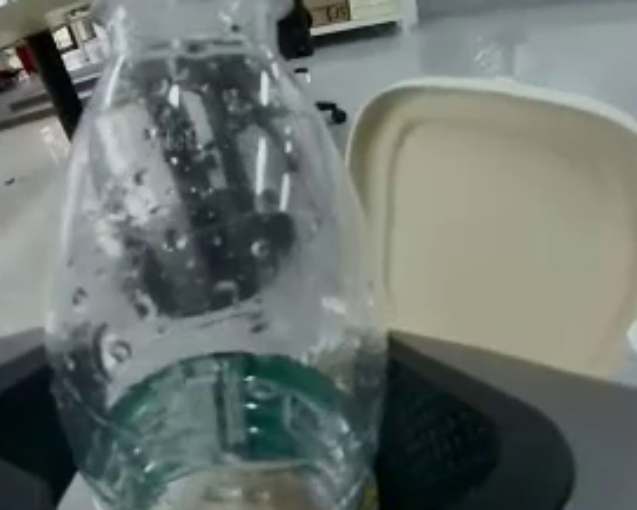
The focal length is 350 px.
Give the depth of the spot at pixel 410,45 relative to the camera. Use feet. Number only.
=> 7.5
Which is the far one, the spot at pixel 530,130 or the spot at pixel 546,17?
=> spot at pixel 546,17
Check if the spot at pixel 17,85 is closer to camera than the spot at pixel 349,59.
=> no
farther from camera: the spot at pixel 391,48 than the spot at pixel 548,118?
=> yes
Tell me how far it is between the spot at pixel 391,48 and the spot at pixel 546,17. Use feet. Number only.
=> 5.1
